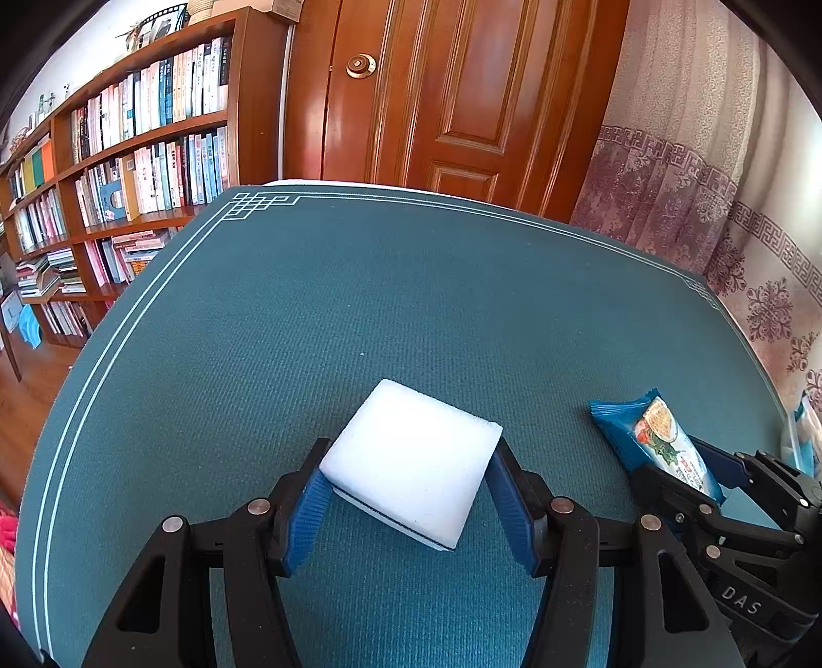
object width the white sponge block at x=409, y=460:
50 millimetres
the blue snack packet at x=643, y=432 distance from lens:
130 millimetres
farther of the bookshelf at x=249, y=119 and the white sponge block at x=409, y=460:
The bookshelf
